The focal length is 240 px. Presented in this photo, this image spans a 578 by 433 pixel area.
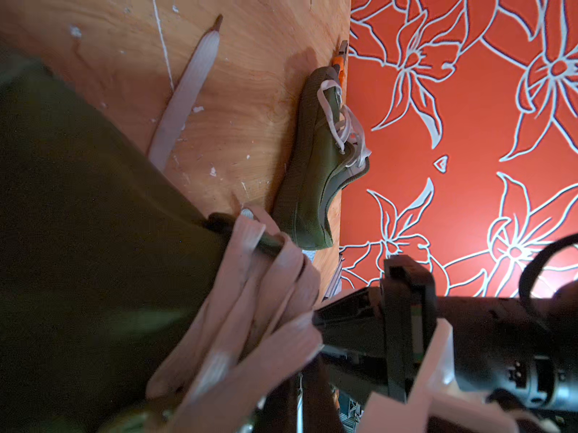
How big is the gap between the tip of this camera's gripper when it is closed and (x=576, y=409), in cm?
14.2

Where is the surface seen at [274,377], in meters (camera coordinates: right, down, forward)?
(-0.004, 0.045, 0.074)

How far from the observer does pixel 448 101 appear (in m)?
0.593

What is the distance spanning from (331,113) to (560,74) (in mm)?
612

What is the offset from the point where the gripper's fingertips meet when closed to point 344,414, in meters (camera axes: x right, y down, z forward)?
(0.041, 0.104, 0.105)

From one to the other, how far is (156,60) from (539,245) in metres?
0.846

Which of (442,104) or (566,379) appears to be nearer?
(566,379)

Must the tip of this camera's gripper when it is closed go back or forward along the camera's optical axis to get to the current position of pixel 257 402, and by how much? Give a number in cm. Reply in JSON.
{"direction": "back", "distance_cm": 2.3}

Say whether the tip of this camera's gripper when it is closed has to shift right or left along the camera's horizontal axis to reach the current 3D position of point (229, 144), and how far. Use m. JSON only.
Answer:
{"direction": "left", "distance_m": 0.054}

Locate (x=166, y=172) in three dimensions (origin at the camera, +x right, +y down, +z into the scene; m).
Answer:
(-0.075, -0.026, 0.153)

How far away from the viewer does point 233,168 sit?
215 mm

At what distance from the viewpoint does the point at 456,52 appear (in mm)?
564

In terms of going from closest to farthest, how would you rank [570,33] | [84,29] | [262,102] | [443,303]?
[84,29] → [443,303] → [262,102] → [570,33]

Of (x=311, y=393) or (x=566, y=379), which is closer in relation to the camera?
(x=311, y=393)

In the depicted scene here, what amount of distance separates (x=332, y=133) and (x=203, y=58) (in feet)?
0.558

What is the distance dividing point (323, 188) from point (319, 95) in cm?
10.9

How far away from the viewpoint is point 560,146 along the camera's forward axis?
1.720ft

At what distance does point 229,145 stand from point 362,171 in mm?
190

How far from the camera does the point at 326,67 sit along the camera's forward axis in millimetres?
342

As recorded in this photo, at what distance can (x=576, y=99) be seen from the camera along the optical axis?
49.7 cm

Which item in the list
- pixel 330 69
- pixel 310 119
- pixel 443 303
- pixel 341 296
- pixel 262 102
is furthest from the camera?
pixel 330 69

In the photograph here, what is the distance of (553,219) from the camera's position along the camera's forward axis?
55.9 centimetres

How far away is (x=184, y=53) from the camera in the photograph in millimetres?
155

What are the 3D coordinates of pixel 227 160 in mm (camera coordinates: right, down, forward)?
(-51, -44, 206)

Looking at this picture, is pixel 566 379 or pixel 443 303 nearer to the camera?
pixel 566 379

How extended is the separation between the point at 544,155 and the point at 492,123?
132mm

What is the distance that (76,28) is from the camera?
10.5cm
